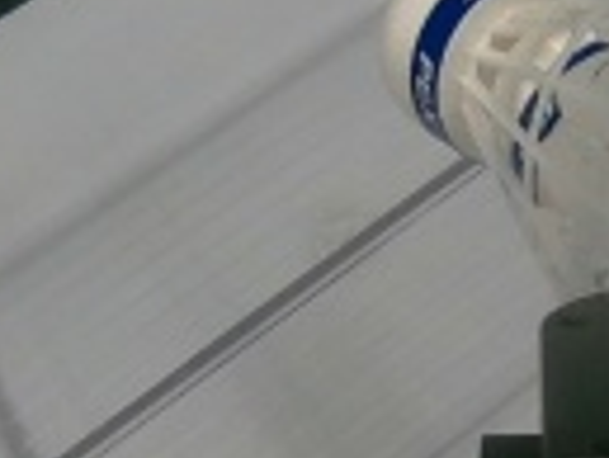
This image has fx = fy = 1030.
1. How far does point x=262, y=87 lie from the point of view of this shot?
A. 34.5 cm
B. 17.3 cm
A. 34.5 cm
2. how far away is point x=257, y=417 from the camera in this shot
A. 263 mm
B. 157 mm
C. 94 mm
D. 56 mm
A. 263 mm
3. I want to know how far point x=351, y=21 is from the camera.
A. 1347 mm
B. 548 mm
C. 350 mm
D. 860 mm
C. 350 mm
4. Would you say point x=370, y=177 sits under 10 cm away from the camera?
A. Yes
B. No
B. No
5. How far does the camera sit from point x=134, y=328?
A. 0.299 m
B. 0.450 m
A. 0.299 m
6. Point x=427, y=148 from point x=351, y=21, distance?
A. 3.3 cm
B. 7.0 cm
B. 7.0 cm
